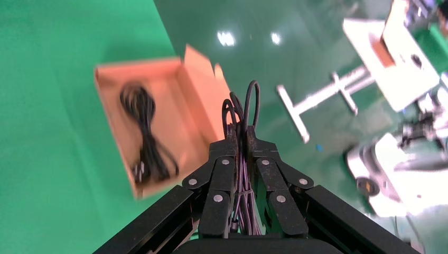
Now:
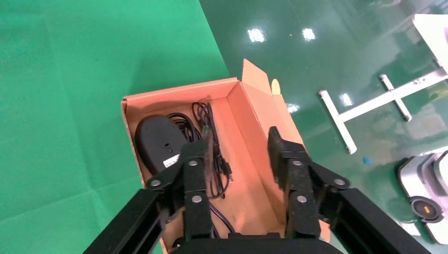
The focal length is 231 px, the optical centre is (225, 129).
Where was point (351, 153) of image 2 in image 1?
[305, 142]
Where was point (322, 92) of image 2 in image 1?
[279, 87]
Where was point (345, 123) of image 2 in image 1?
[300, 115]
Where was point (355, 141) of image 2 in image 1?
[308, 131]
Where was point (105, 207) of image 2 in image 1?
[83, 144]
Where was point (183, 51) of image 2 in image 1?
[141, 40]
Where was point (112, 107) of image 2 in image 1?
[87, 77]
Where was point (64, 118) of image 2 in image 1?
[50, 83]
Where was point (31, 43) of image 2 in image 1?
[22, 29]
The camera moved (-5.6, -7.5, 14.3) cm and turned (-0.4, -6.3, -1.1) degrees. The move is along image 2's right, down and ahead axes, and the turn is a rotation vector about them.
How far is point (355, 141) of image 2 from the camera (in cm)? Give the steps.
Match in image 1: (308, 131)
Lens distortion: small
Without the rotation = (308, 131) rotated by (0.4, 6.3, 1.1) degrees = (338, 131)
Disparity in x = 338 - 355 = -17 px
Pixels from centre = 338 - 225 = 113 px
Depth = (focal length · move right - pixels from centre · move ahead) / disparity = (231 · (-5.6) - 113 · 14.3) / (-17) = (-1293.6 - 1615.9) / (-17) = -2909.5 / (-17) = 171.1 cm
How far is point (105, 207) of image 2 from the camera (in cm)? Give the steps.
Match in image 1: (83, 144)
Lens distortion: small
Without the rotation = (83, 144) rotated by (0.4, 6.3, 1.1) degrees = (116, 139)
Disparity in y = 139 - 207 = -68 px
Pixels from centre = 139 - 129 = 10 px
Depth = (focal length · move down - pixels from centre · move ahead) / disparity = (231 · (-7.5) - 10 · 14.3) / (-68) = (-1732.5 - 143) / (-68) = -1875.5 / (-68) = 27.6 cm
